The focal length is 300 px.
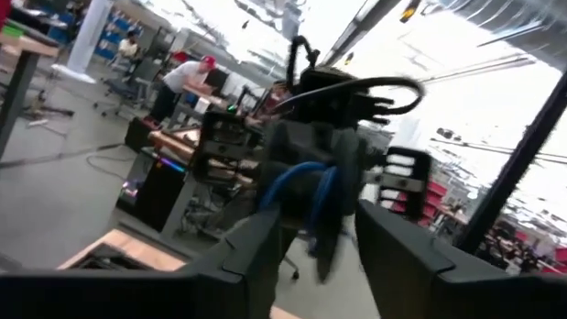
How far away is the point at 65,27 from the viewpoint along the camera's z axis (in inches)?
130.48

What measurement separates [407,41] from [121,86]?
421.9 cm

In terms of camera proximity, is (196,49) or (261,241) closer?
(261,241)

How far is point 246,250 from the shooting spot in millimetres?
67

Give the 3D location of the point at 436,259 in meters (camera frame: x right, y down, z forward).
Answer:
(0.032, 0.021, 0.061)

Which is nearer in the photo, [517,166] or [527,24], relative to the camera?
[517,166]

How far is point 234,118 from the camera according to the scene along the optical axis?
22.8 cm

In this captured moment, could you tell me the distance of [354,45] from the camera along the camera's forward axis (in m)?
3.34

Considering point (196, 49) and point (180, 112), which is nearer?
point (180, 112)

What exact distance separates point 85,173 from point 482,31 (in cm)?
362.0

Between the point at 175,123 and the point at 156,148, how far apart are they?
205.4cm

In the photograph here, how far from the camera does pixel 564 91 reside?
59.4 cm

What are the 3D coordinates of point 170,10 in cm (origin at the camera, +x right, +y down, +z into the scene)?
(-185.7, -245.3, 489.1)

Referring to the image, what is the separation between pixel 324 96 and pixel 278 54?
5214 mm

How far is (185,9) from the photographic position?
4.90 metres

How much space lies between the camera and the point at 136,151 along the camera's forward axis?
11.611 ft

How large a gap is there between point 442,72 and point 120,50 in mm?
4946

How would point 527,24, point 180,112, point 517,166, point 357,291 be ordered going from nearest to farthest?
point 517,166 < point 527,24 < point 357,291 < point 180,112

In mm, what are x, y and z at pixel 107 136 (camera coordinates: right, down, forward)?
(-2121, -282, 3584)

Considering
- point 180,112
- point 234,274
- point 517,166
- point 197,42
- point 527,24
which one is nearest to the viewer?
point 234,274

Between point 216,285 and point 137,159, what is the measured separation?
252.1 cm

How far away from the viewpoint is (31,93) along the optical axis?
3.35 metres

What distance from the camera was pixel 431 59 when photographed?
4.11 m
